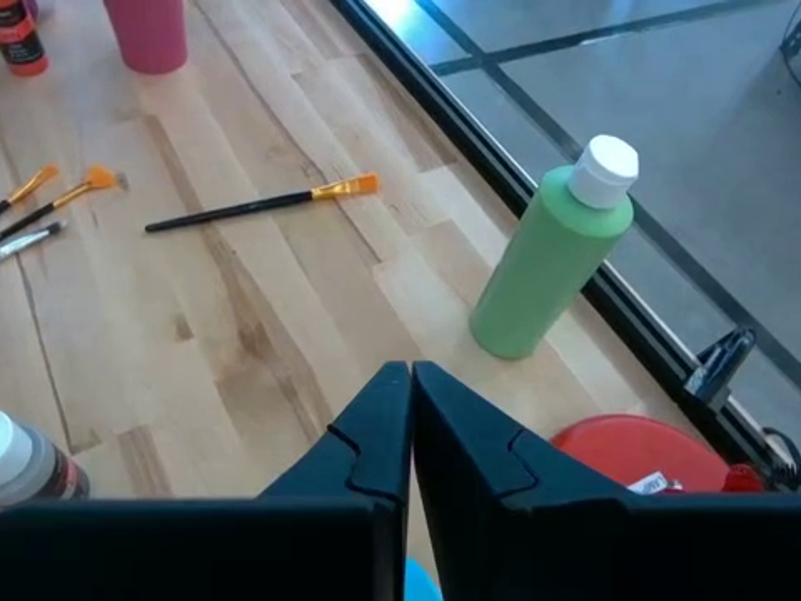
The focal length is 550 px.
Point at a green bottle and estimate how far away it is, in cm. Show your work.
Position in the image: (578, 216)
Opposite edges: (521, 220), (591, 272)
Span in pixels = √((591 − 521)² + (272 − 220)²) = 87 px
True span ≈ 4.6 cm
Depth = focal length × true span ÷ span in pixels = 550 × 4.6 ÷ 87 = 29.1 cm
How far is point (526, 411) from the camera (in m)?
0.35
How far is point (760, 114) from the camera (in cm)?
208.6
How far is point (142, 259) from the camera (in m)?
0.39
